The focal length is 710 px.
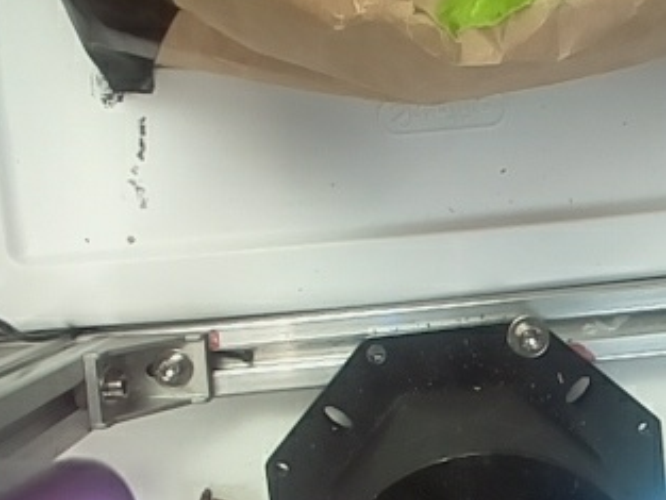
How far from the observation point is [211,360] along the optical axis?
0.295 meters

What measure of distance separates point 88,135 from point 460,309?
169 mm

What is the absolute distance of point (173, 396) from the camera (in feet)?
0.944

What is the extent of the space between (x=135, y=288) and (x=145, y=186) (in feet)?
0.138

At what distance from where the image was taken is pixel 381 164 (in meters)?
0.283

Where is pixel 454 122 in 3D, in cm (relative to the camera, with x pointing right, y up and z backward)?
(4.8, 5.1, -27.9)

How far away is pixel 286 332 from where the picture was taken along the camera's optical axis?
29.2cm

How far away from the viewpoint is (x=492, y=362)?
0.896ft

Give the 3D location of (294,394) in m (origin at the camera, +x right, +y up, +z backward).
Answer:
(-0.017, -0.062, -0.305)

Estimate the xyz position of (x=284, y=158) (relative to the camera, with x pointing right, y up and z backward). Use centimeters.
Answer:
(-2.0, 3.7, -28.7)

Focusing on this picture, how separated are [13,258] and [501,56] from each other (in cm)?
23.2

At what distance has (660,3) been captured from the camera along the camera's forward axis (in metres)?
0.152

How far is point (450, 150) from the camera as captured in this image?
0.280m

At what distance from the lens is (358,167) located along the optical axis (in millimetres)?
284

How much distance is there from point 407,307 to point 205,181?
0.097m

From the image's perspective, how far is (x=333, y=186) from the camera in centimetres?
28.5

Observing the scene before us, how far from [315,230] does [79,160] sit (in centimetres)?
10.3

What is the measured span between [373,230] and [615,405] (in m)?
0.118
